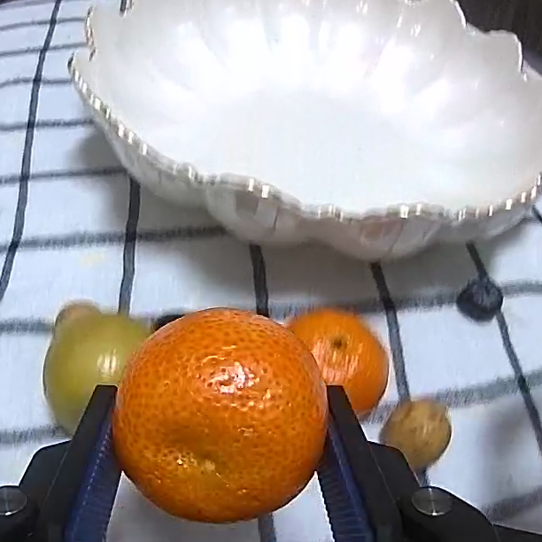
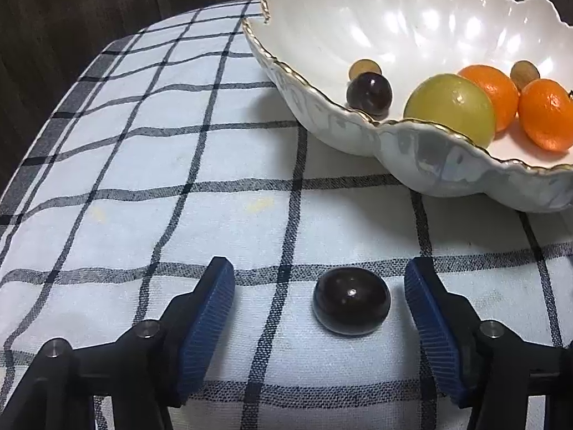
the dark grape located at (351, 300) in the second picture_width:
2.8 cm
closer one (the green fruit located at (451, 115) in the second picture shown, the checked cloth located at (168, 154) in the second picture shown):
the green fruit
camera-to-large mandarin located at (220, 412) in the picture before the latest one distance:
9.4 cm
